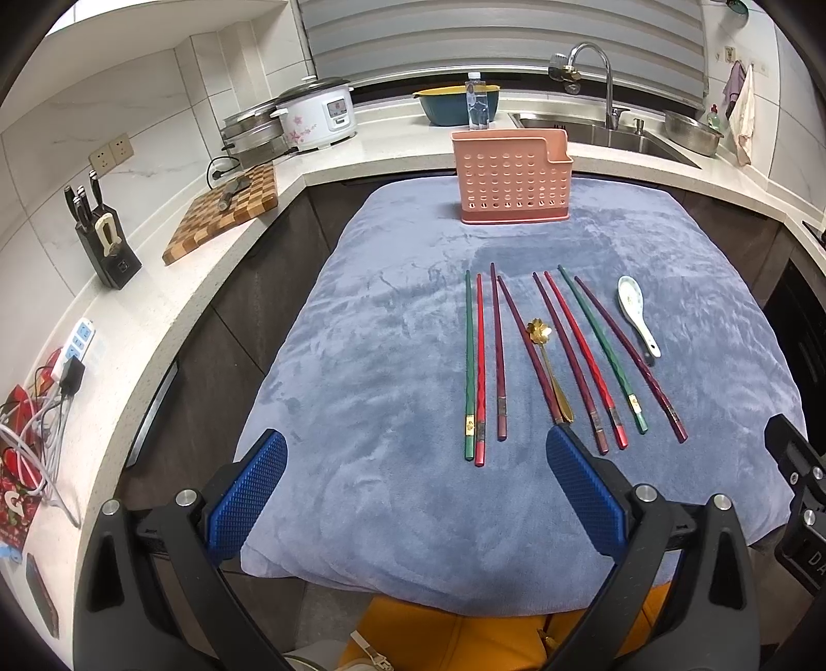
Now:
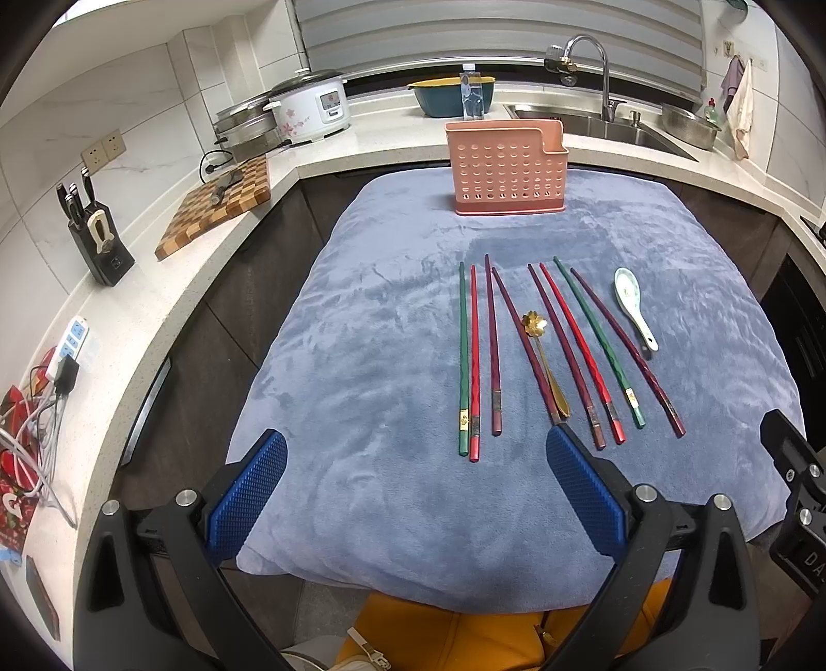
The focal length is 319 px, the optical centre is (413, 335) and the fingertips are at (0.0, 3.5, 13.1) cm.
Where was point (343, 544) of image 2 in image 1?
[349, 546]
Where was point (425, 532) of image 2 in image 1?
[430, 534]
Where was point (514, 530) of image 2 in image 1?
[518, 533]
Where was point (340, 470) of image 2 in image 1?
[347, 474]
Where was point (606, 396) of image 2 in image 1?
[609, 401]
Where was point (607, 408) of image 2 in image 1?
[610, 413]
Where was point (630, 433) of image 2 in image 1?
[632, 437]
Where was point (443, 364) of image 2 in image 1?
[449, 371]
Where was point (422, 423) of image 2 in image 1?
[430, 427]
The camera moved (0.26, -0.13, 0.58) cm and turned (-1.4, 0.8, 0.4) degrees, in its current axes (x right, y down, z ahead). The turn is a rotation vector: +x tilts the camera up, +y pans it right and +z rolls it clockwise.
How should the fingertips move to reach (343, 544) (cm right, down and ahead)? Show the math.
Same point in image 1: (349, 546)
Lens distortion: too large to triangulate
Depth ≈ 20.7 cm
Right of the camera ≈ -5.6 cm
Down from the camera ≈ 16.5 cm
Offset = (right, down, depth) - fingertips = (-5.6, 16.5, 20.7) - (0.0, 3.5, 13.1) = (-5.6, 13.0, 7.6) cm
Between the fingers? no
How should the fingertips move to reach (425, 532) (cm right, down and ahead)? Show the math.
Same point in image 1: (430, 534)
Lens distortion: too large to triangulate
Depth ≈ 20.8 cm
Right of the camera ≈ 0.9 cm
Down from the camera ≈ 15.0 cm
Offset = (right, down, depth) - fingertips = (0.9, 15.0, 20.8) - (0.0, 3.5, 13.1) = (0.9, 11.5, 7.7) cm
Between the fingers? no
